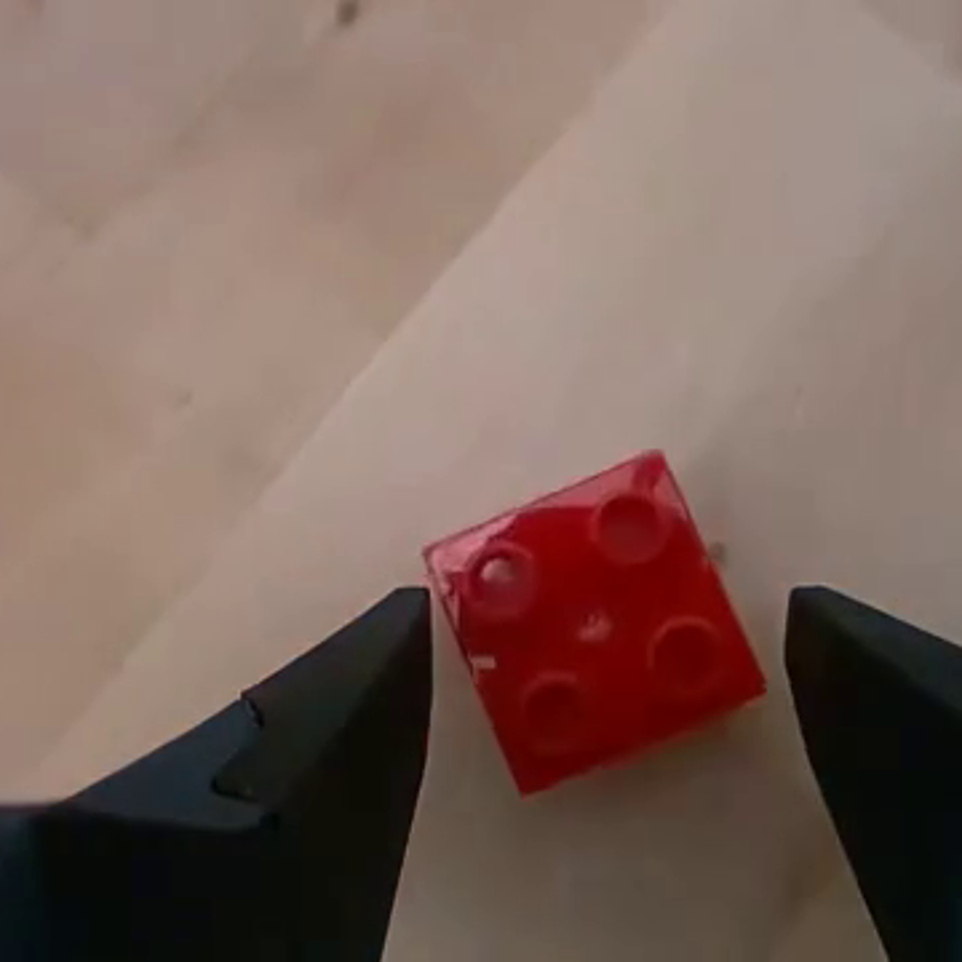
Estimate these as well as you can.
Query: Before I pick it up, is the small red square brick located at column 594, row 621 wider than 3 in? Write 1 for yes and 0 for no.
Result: 0
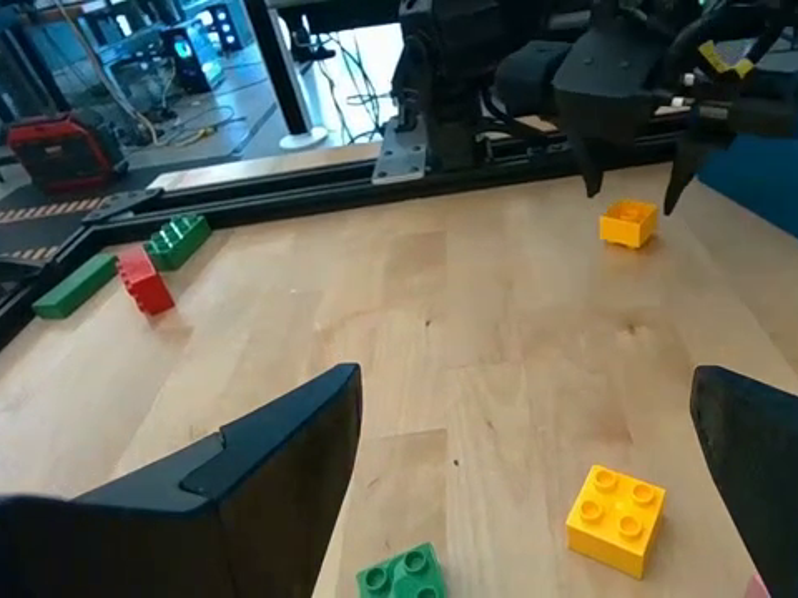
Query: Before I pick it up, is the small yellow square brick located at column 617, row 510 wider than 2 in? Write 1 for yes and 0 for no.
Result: 0
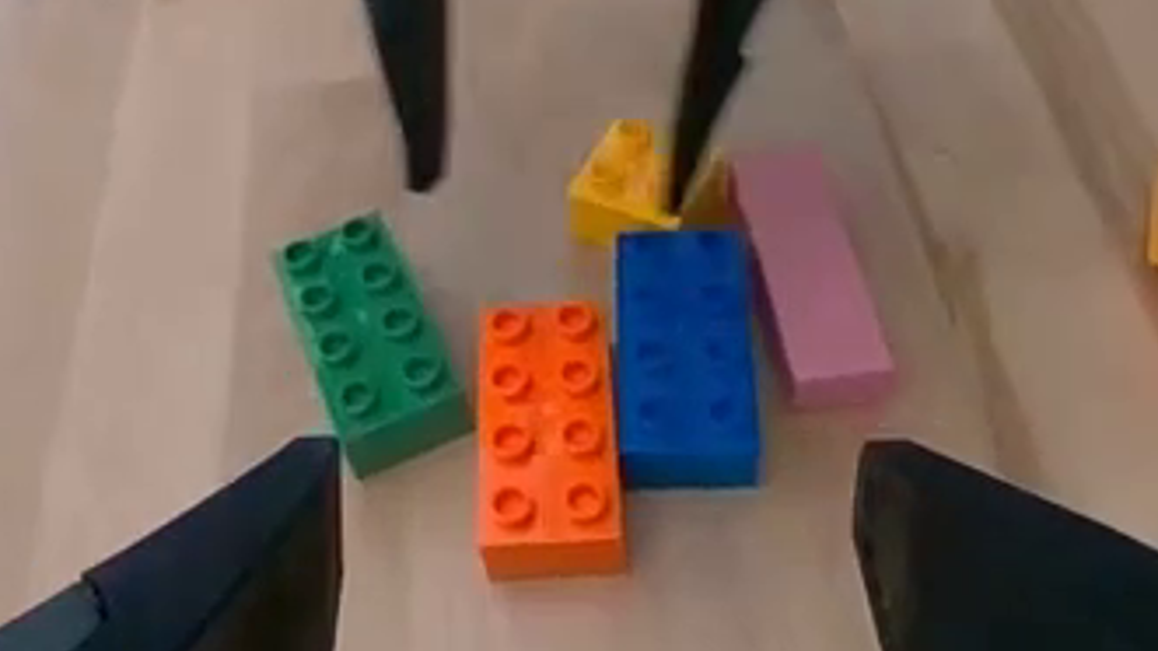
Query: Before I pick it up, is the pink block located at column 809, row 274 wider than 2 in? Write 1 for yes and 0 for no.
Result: 0
